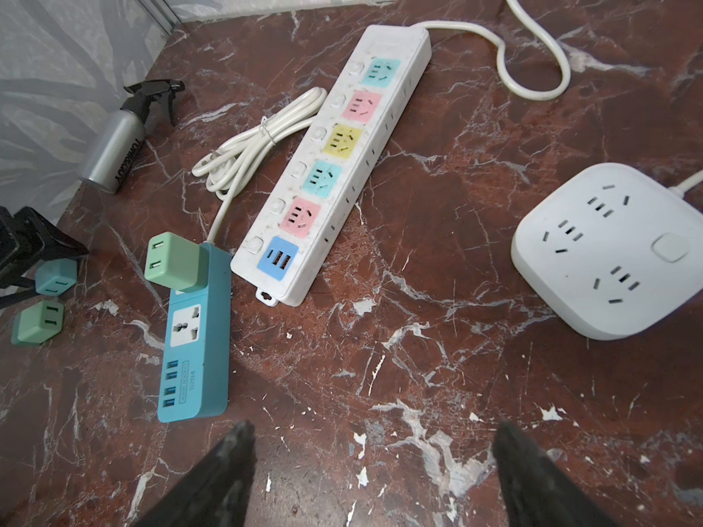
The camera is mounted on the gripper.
Prompt: Which direction should the long white power strip located at (289,238) be nudged, left or right, to bring it sideways toward the pale green plug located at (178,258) in the picture?
Response: Left.

Prompt: If the camera were centred on the pale green plug and should pan to centre the long white power strip located at (289,238), which pan direction would be an error, left or right?
Response: Left.

Prompt: If the image is revealed gradually from the bottom up, which of the pale green plug or the blue power strip located at (195,357) appears first?
Response: The blue power strip.

Prompt: Which of the long white power strip located at (289,238) or the blue power strip located at (195,357) would a wiper moving upward from the image's bottom border reach sooner?
Response: The blue power strip.

